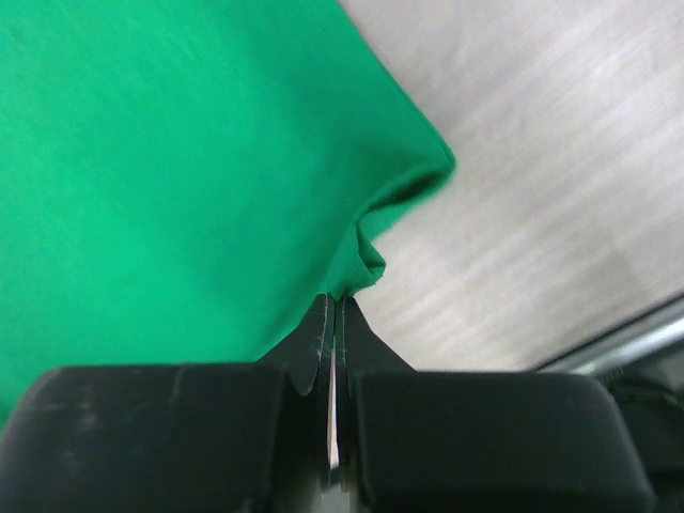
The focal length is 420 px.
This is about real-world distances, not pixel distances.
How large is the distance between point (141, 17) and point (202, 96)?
0.170ft

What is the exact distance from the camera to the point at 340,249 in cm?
26.1

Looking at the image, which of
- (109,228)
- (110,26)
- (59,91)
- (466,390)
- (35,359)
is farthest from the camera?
(35,359)

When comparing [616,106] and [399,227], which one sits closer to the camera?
[616,106]

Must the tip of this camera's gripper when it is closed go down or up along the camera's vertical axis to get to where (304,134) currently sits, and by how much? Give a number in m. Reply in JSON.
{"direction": "up", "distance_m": 0.088}

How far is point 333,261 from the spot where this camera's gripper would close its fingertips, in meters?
0.118

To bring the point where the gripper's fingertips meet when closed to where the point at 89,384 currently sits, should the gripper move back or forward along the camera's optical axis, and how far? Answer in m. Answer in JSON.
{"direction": "back", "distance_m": 0.115}

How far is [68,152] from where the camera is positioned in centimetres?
27.8

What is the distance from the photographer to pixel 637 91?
7.87 inches

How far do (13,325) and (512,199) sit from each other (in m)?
0.412

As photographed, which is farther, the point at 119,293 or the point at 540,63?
the point at 119,293

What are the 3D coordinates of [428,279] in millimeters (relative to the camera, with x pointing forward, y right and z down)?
(265, 53, 15)

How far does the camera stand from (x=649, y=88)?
198 millimetres

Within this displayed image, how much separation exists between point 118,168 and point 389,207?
0.594 feet

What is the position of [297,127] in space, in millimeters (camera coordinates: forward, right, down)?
(240, -26, -74)

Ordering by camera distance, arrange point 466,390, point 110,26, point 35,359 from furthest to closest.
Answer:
point 35,359
point 110,26
point 466,390

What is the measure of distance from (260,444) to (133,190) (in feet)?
0.935

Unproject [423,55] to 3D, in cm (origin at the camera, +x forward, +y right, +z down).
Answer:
(21.2, 4.1, -10.2)

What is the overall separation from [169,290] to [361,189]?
16.8cm

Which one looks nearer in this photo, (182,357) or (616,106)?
(616,106)

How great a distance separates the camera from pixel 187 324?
32.3cm

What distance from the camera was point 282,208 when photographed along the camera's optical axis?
264mm

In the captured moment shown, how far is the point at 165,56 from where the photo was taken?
23.8 centimetres

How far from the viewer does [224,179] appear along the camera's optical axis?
26.3cm

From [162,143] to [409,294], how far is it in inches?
7.22

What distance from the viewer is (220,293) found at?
0.995 ft

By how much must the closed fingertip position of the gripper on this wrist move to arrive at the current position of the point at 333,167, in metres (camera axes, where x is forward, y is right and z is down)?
(0.097, -0.003, -0.070)
